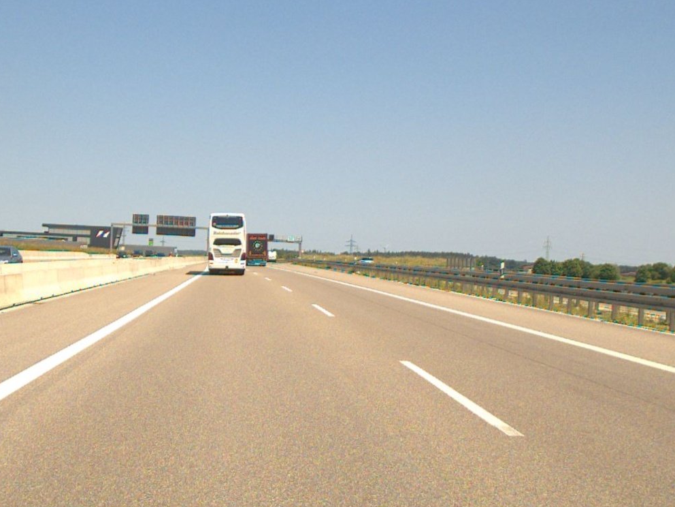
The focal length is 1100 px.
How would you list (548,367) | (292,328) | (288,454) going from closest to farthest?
1. (288,454)
2. (548,367)
3. (292,328)

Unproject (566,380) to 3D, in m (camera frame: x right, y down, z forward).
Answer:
(2.83, 1.51, 13.89)

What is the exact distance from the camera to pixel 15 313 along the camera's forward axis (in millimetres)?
25037

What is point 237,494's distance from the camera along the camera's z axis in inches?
274

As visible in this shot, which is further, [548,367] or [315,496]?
[548,367]

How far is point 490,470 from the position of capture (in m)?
7.95

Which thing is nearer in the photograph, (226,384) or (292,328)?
(226,384)

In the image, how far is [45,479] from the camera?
7.22m

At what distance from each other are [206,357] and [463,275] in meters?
33.3

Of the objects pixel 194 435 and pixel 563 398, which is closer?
pixel 194 435

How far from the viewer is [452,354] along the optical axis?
56.9ft

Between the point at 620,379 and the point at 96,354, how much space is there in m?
7.32

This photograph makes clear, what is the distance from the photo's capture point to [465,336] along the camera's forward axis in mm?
20669

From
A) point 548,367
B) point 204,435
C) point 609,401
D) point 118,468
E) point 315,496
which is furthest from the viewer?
point 548,367

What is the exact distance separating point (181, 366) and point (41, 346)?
3798 mm

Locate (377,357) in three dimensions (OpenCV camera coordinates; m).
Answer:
(0.59, 1.47, 16.38)

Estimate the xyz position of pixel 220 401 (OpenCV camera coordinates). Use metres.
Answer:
(-1.20, 1.44, 11.18)

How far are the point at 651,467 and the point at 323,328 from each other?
47.6 feet

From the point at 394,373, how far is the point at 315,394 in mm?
2316

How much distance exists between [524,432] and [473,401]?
6.04ft

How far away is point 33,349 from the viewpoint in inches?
647

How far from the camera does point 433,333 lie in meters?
21.6

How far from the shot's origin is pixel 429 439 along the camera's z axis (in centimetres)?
915
